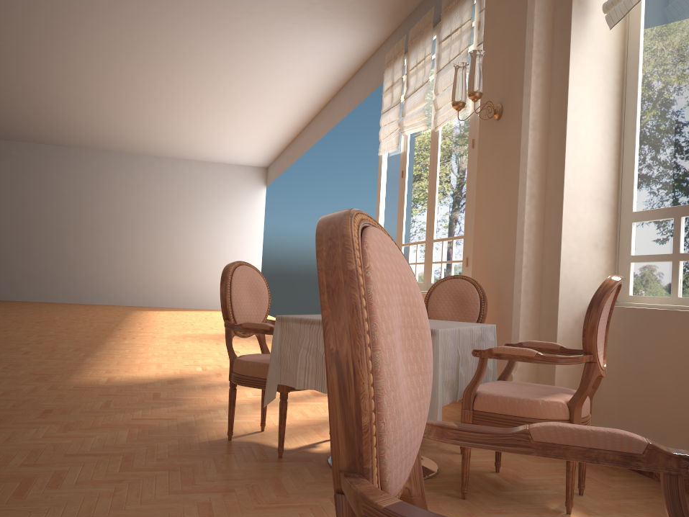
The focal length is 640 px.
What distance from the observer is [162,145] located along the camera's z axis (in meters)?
15.5

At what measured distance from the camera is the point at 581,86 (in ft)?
11.6

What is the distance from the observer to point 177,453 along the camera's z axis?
117 inches

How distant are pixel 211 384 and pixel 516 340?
97.7 inches

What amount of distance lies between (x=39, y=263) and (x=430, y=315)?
14.8 m

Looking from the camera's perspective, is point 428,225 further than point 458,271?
Yes

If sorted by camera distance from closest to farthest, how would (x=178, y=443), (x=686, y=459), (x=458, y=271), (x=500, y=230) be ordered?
(x=686, y=459) < (x=178, y=443) < (x=500, y=230) < (x=458, y=271)

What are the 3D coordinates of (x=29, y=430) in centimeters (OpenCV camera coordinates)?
(-160, 88, 324)

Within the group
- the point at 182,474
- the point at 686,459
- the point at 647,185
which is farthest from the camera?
the point at 647,185

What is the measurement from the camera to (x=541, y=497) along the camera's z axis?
8.59ft

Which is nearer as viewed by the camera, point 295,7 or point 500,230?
point 500,230

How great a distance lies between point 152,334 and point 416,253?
4.39m

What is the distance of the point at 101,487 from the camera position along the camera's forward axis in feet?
8.03

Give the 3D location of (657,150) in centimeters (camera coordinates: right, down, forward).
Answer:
(163, -56, 333)

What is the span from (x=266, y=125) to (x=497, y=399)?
36.8 feet

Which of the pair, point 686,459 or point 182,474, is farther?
point 182,474

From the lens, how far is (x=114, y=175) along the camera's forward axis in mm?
16693

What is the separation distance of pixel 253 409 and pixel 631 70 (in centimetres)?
302

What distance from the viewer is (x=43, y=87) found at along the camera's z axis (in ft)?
36.7

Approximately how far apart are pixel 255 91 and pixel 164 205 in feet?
23.7

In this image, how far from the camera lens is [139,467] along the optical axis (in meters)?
2.72

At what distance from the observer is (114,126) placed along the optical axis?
1384 centimetres

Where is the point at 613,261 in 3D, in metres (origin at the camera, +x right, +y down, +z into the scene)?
(1.51, 0.02, 3.57)
